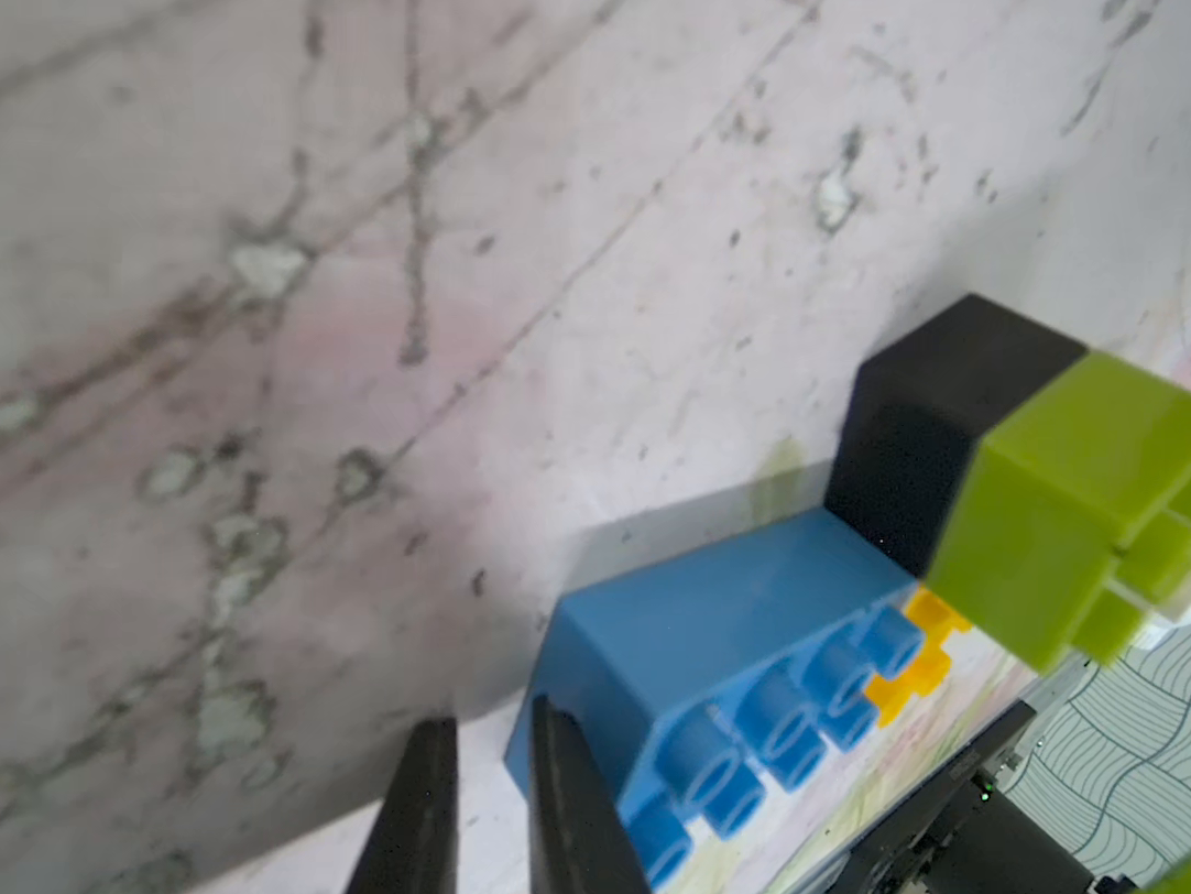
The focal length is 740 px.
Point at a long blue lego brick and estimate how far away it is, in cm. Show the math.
Position in the image: (711, 660)
Endpoints: (635, 571), (793, 788)
Apparent size = sqrt((793 - 635)^2 + (788 - 571)^2) = 268 px
Real size: about 3.6 cm
Distance from the camera = focal length * real size / apparent size = 740 * 3.6 / 268 = 9.9 cm
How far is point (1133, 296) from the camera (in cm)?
18.7
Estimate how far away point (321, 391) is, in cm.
6.1
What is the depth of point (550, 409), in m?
0.079
